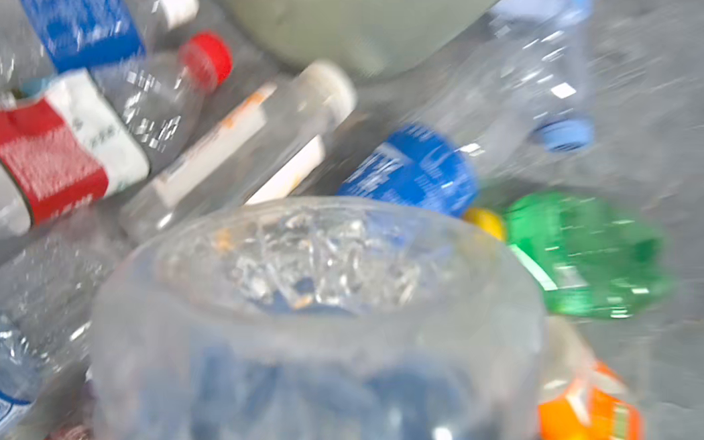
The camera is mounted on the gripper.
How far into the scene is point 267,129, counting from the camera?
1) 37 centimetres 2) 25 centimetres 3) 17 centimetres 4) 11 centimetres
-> 2)
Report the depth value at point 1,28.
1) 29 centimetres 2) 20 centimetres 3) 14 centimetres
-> 2)
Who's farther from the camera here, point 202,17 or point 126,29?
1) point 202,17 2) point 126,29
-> 1)
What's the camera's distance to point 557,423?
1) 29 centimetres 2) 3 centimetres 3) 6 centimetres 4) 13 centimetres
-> 1)
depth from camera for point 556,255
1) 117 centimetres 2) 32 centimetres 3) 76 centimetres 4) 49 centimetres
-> 2)
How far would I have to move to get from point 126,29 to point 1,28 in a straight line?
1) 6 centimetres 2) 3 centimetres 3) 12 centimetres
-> 1)
